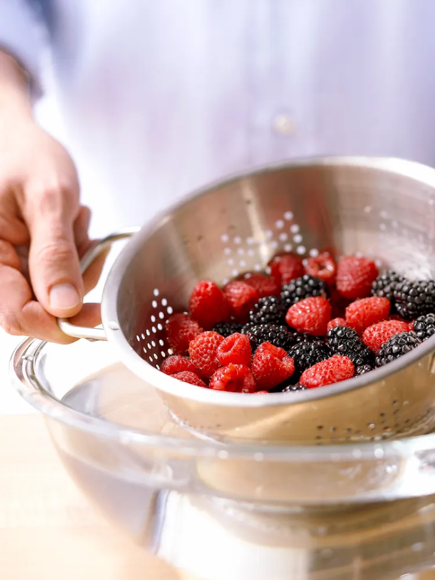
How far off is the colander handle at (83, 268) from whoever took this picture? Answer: 48.9 cm
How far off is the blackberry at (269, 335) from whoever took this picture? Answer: 47.4 cm
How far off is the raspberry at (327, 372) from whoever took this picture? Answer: 43.0 cm
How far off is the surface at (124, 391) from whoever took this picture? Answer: 44.6 cm
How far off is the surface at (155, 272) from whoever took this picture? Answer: 49.6 cm
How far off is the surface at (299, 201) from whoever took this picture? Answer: 53.2 cm
